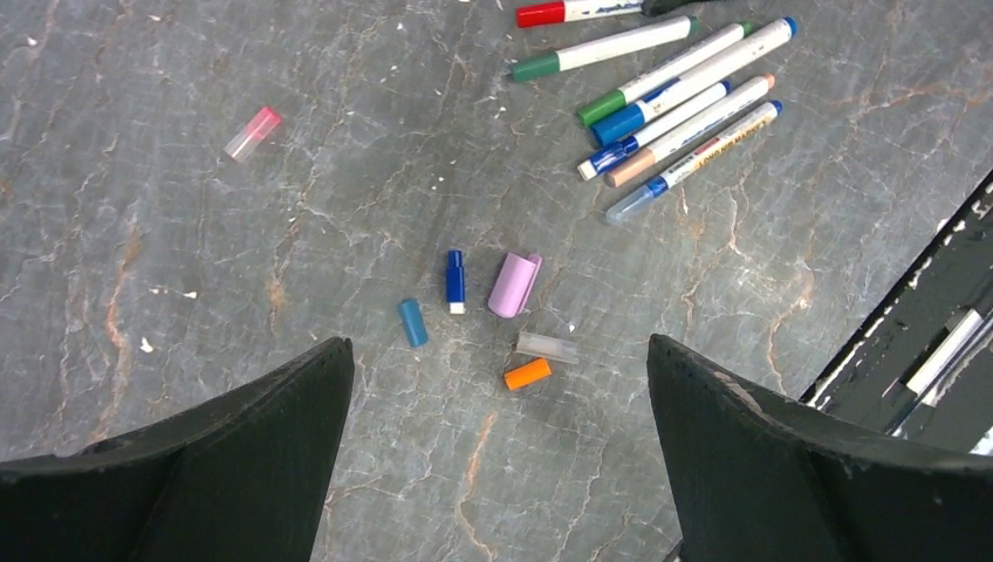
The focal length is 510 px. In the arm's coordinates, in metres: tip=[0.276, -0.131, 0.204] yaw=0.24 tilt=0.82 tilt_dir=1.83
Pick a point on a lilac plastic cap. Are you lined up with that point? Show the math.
Lilac plastic cap: at (519, 274)
Going straight down, the gripper lands at: (504, 294)
Error right in the image ≈ 0.009 m
Error up in the image ≈ 0.012 m
Image right, in the arm's axes = (cos(yaw), sin(yaw)) = (cos(0.24), sin(0.24)) = (0.971, 0.238)
Image up, in the arm's axes = (-sin(yaw), cos(yaw)) = (-0.238, 0.971)
Move = error right × image right + error up × image up = 0.009 × (0.971, 0.238) + 0.012 × (-0.238, 0.971) = (0.006, 0.014) m
New position = tip + move = (0.276, -0.131) + (0.006, 0.014) = (0.282, -0.117) m
Length of the move = √(0.006² + 0.014²) = 0.015 m
Lined up (within 0.02 m)? 0.015 < 0.02, so yes
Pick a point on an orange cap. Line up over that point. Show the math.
Orange cap: at (528, 374)
Going straight down, the gripper lands at: (504, 294)
Error right in the image ≈ 0.015 m
Error up in the image ≈ -0.055 m
Image right, in the arm's axes = (cos(yaw), sin(yaw)) = (cos(0.24), sin(0.24)) = (0.971, 0.238)
Image up, in the arm's axes = (-sin(yaw), cos(yaw)) = (-0.238, 0.971)
Move = error right × image right + error up × image up = 0.015 × (0.971, 0.238) + (-0.055) × (-0.238, 0.971) = (0.028, -0.050) m
New position = tip + move = (0.276, -0.131) + (0.028, -0.050) = (0.304, -0.181) m
Length of the move = √(0.028² + (-0.050)²) = 0.057 m
Lined up already (within 0.02 m)? 0.057 ≥ 0.02, so no
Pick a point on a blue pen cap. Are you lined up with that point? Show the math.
Blue pen cap: at (408, 307)
Going straight down, the gripper lands at: (504, 294)
Error right in the image ≈ -0.064 m
Error up in the image ≈ -0.009 m
Image right, in the arm's axes = (cos(yaw), sin(yaw)) = (cos(0.24), sin(0.24)) = (0.971, 0.238)
Image up, in the arm's axes = (-sin(yaw), cos(yaw)) = (-0.238, 0.971)
Move = error right × image right + error up × image up = -0.064 × (0.971, 0.238) + (-0.009) × (-0.238, 0.971) = (-0.060, -0.024) m
New position = tip + move = (0.276, -0.131) + (-0.060, -0.024) = (0.216, -0.155) m
Length of the move = √((-0.060)² + (-0.024)²) = 0.065 m
Lined up (within 0.02 m)? 0.065 ≥ 0.02, so no
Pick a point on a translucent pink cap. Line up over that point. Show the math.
Translucent pink cap: at (267, 120)
Going straight down, the gripper lands at: (504, 294)
Error right in the image ≈ -0.151 m
Error up in the image ≈ 0.111 m
Image right, in the arm's axes = (cos(yaw), sin(yaw)) = (cos(0.24), sin(0.24)) = (0.971, 0.238)
Image up, in the arm's axes = (-sin(yaw), cos(yaw)) = (-0.238, 0.971)
Move = error right × image right + error up × image up = -0.151 × (0.971, 0.238) + 0.111 × (-0.238, 0.971) = (-0.173, 0.072) m
New position = tip + move = (0.276, -0.131) + (-0.173, 0.072) = (0.103, -0.059) m
Length of the move = √((-0.173)² + 0.072²) = 0.187 m
Lined up already (within 0.02 m)? 0.187 ≥ 0.02, so no
